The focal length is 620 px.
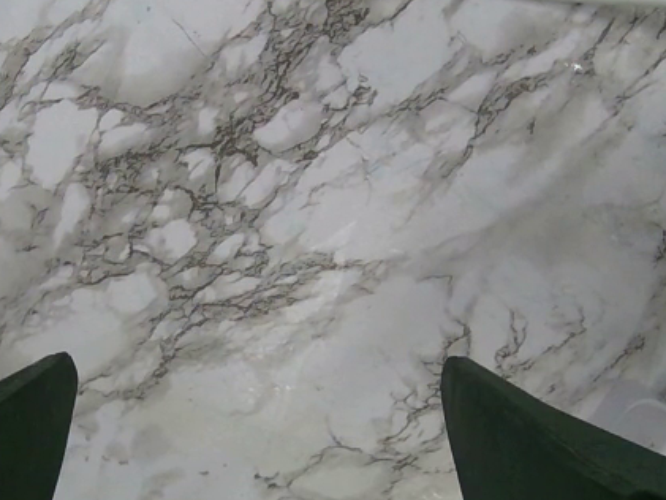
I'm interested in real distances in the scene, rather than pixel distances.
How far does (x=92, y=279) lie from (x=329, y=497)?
0.19 m

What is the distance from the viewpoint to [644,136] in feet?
1.01

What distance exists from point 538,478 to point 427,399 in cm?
24.1

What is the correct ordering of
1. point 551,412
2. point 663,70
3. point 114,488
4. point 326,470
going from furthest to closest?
point 114,488 → point 326,470 → point 663,70 → point 551,412

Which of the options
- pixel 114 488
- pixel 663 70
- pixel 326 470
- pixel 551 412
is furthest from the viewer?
pixel 114 488

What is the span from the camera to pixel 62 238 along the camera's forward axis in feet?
1.22

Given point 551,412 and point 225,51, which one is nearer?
point 551,412

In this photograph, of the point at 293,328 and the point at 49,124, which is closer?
the point at 293,328

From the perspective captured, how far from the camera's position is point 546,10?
31.4 centimetres

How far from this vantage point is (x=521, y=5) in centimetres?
31.7

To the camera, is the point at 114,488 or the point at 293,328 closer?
the point at 293,328

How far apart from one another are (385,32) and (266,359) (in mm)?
187

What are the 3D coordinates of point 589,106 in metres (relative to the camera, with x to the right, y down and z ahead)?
(0.123, -0.068, 0.312)

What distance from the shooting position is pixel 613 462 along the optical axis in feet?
0.28

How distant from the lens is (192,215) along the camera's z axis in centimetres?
35.4

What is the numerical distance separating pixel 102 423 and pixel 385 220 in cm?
21.4

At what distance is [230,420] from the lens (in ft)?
1.16

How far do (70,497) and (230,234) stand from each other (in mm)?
202

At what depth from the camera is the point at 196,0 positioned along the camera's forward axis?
0.35 m

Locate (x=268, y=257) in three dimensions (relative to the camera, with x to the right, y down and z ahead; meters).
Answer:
(-0.037, 0.004, 0.346)

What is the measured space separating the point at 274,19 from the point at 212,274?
0.471 feet

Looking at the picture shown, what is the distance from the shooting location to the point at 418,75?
0.33 metres

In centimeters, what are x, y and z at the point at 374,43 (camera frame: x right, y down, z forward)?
(2.1, -10.7, 33.1)
